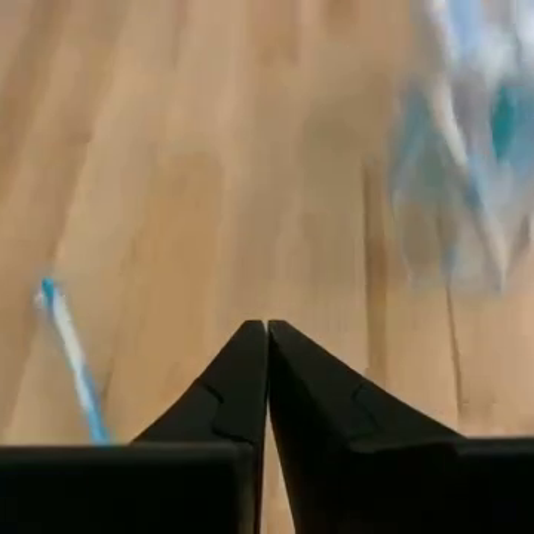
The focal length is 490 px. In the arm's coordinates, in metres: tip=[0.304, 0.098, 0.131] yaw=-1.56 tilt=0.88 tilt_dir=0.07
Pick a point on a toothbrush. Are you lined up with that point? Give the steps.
Toothbrush: at (51, 298)
Where the gripper would land if it went straight down: (275, 446)
Gap right in the picture ≈ -0.118 m
Gap up in the picture ≈ 0.075 m
Picture right, in the arm's axes = (cos(yaw), sin(yaw)) = (cos(-1.56), sin(-1.56)) = (0.011, -1.000)
Picture up, in the arm's axes = (-sin(yaw), cos(yaw)) = (1.000, 0.011)
Move = gap right × picture right + gap up × picture up = -0.118 × (0.011, -1.000) + 0.075 × (1.000, 0.011) = (0.074, 0.119) m
Goal = tip + move = (0.304, 0.098) + (0.074, 0.119) = (0.378, 0.217) m
Length of the move = √(0.074² + 0.119²) = 0.140 m
Lined up (within 0.02 m)? 0.140 ≥ 0.02, so no
